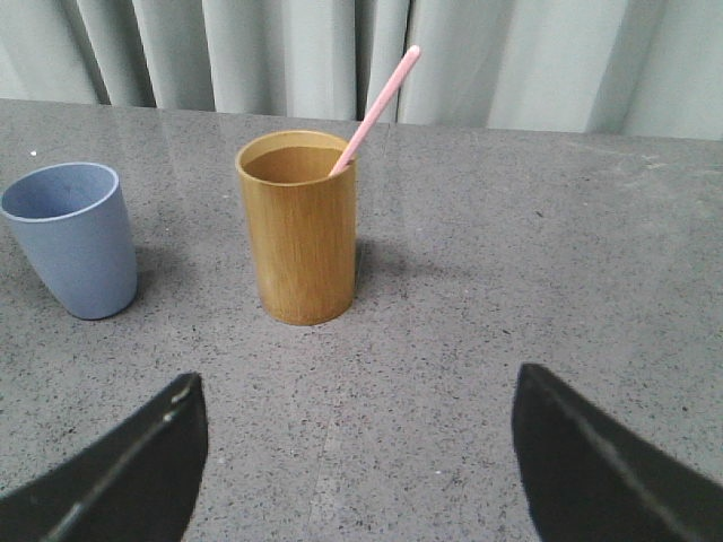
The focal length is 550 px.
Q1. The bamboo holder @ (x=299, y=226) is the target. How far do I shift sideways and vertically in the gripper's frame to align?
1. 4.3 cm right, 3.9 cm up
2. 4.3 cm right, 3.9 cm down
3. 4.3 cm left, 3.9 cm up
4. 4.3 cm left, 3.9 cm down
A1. 4

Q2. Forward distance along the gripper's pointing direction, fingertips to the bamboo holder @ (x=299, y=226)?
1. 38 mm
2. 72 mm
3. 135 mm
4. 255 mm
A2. 4

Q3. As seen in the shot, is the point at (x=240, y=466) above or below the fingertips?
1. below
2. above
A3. 1

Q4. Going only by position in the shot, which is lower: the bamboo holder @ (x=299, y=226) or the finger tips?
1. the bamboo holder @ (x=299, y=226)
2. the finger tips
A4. 2

